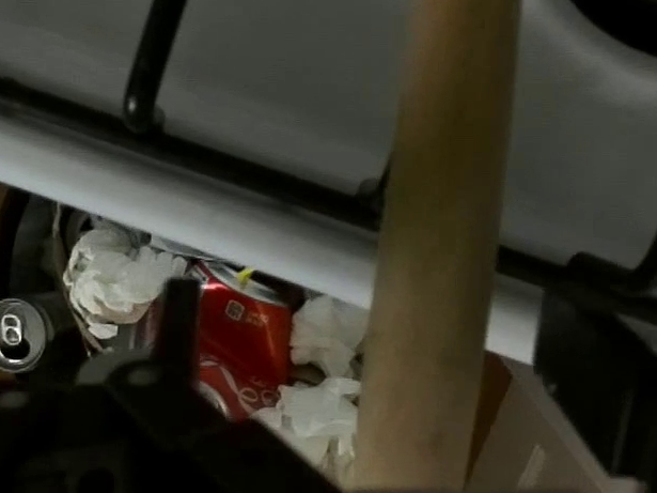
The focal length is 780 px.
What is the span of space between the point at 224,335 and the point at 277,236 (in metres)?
0.30

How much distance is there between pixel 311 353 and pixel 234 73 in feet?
1.05

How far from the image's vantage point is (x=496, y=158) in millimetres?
152

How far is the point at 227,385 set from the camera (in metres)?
0.46

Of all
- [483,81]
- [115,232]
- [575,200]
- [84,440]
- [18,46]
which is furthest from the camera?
[115,232]

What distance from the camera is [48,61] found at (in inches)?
7.73

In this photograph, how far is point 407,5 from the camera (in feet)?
0.68

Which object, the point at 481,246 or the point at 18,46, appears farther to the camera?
the point at 18,46

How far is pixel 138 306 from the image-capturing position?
47.7cm

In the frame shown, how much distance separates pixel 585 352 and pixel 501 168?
3.7 cm

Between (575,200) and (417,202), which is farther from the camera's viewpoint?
(575,200)

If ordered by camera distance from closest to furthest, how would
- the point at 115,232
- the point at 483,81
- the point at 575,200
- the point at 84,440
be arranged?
the point at 84,440
the point at 483,81
the point at 575,200
the point at 115,232

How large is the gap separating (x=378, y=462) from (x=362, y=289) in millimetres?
53

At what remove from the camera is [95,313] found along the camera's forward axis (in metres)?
0.47

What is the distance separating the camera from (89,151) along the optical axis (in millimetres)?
187

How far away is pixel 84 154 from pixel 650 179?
14.8 centimetres

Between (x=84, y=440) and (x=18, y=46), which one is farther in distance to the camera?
(x=18, y=46)

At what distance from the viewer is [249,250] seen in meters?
0.20

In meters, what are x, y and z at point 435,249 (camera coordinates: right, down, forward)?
(0.020, 0.001, 0.151)

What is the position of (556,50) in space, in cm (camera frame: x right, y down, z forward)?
(5.9, -5.2, 21.6)

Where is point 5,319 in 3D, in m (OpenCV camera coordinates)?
(-0.245, 0.056, 0.571)

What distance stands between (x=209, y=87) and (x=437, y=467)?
11.0 centimetres

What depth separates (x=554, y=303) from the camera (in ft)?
0.53
